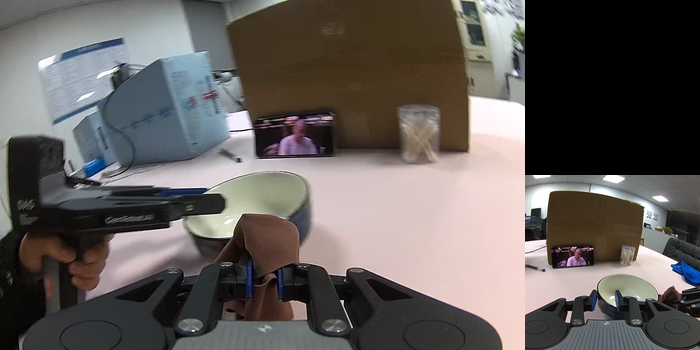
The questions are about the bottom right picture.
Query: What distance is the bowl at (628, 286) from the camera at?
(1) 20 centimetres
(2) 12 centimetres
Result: 1
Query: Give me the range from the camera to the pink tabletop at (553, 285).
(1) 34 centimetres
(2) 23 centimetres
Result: 2
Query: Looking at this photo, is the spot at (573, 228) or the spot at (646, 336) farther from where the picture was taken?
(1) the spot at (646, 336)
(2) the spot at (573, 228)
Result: 2
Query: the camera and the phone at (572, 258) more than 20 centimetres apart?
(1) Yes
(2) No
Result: 1
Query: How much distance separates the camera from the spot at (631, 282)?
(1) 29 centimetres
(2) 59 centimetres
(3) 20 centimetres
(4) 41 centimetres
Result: 3
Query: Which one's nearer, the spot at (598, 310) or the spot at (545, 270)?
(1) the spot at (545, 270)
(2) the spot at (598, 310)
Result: 2
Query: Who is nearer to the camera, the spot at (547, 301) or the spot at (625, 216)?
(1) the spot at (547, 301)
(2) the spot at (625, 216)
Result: 1
